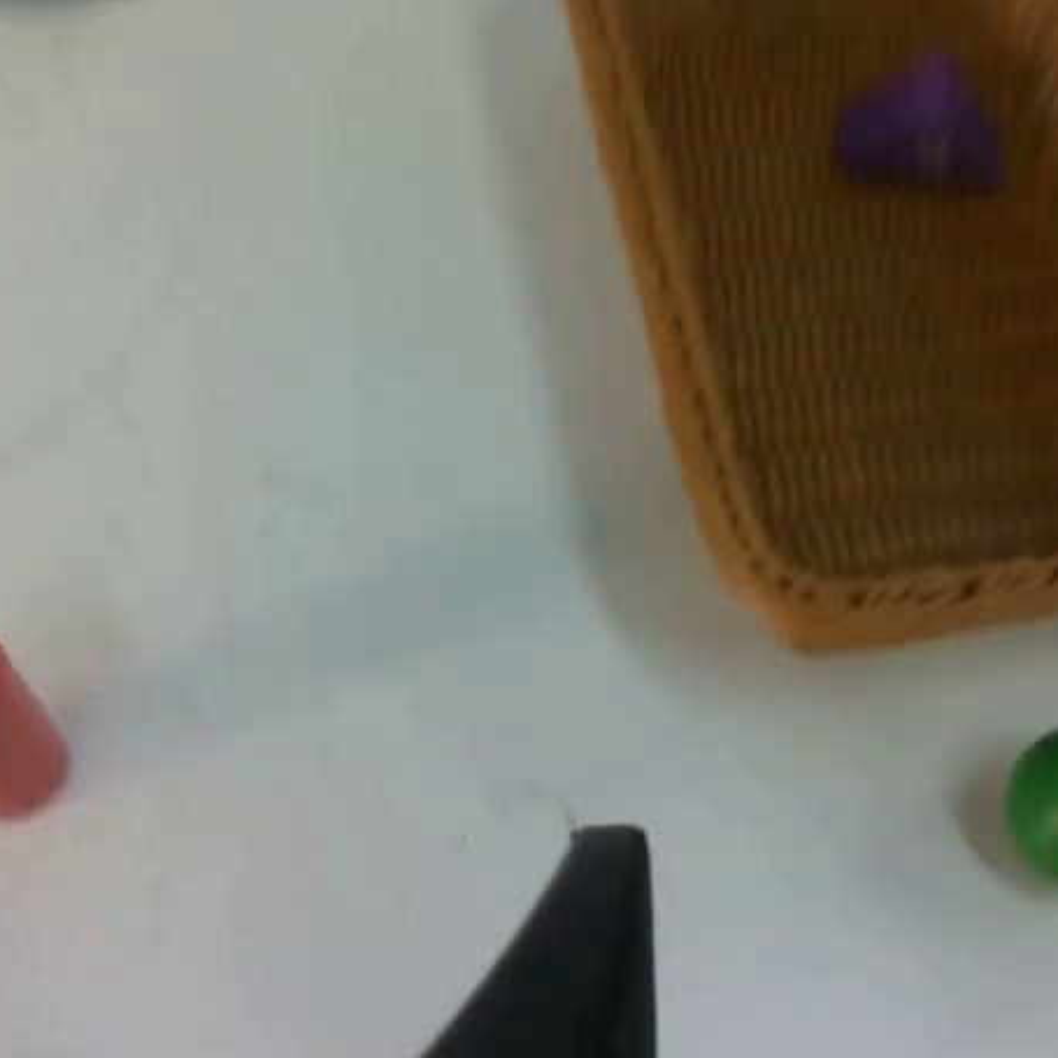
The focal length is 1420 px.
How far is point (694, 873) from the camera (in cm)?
39.3
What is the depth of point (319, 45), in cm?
51.9
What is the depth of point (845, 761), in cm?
41.4
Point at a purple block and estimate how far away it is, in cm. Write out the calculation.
Location: (921, 129)
Edge pixels: (846, 110), (994, 126)
Size in the image = sqrt((994 - 846)^2 + (126 - 110)^2) = 149 px
Actual size: about 5.3 cm
Depth = focal length * actual size / size in the image = 1420 * 5.3 / 149 = 50.5 cm
